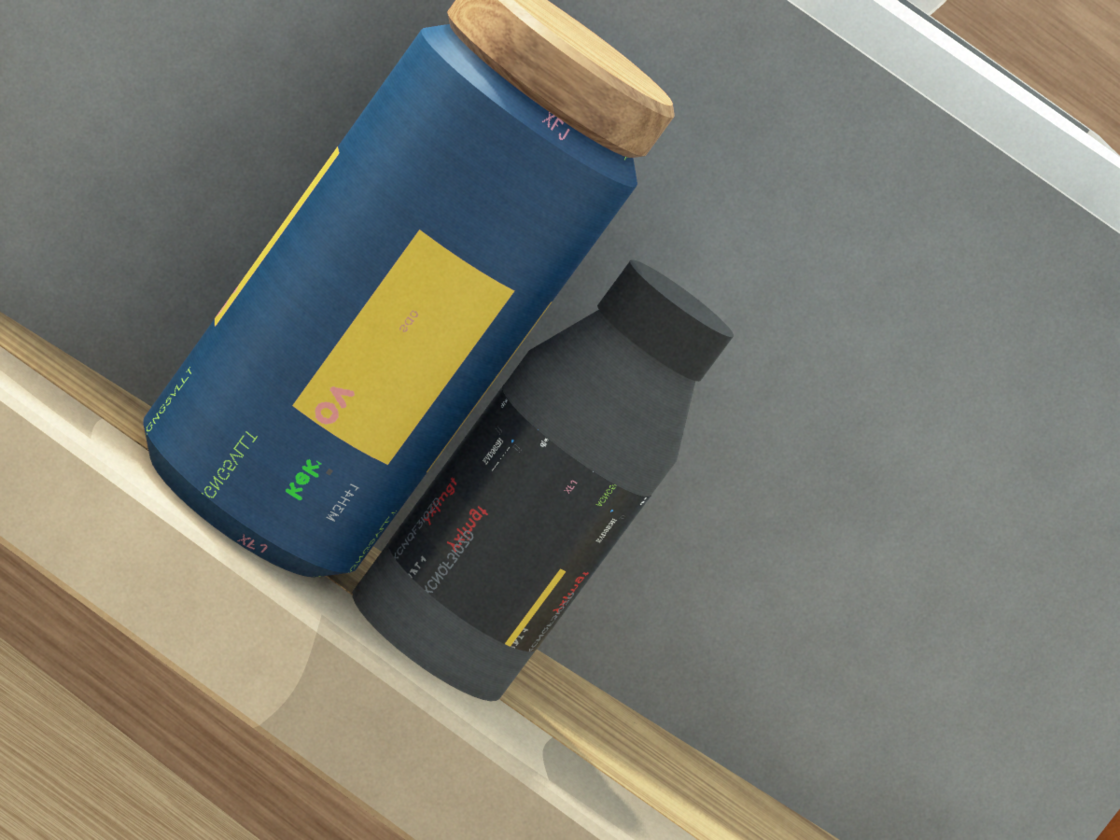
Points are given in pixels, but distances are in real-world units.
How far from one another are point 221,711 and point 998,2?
920 millimetres

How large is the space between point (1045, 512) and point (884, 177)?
0.101 metres

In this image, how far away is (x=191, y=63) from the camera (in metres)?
1.041

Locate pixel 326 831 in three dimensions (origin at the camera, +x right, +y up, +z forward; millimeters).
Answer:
(-206, -362, 3843)

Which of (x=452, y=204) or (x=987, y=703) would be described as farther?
(x=987, y=703)

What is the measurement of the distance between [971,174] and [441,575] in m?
0.174

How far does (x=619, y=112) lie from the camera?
987 mm

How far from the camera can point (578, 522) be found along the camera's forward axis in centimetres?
101.1

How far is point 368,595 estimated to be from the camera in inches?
40.38

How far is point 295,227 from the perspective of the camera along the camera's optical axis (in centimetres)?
100.5

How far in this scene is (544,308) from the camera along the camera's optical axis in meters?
1.012

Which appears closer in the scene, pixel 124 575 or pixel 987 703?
pixel 124 575

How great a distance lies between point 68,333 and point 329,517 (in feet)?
0.312

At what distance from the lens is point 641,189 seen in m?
1.068

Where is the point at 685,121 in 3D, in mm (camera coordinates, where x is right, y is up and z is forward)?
(31, 73, 1064)

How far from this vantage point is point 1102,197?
1.158 m

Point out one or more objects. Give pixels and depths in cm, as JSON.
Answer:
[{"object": "jar", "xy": [404, 282], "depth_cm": 98.8}]

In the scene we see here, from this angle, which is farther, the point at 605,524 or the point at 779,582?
the point at 779,582
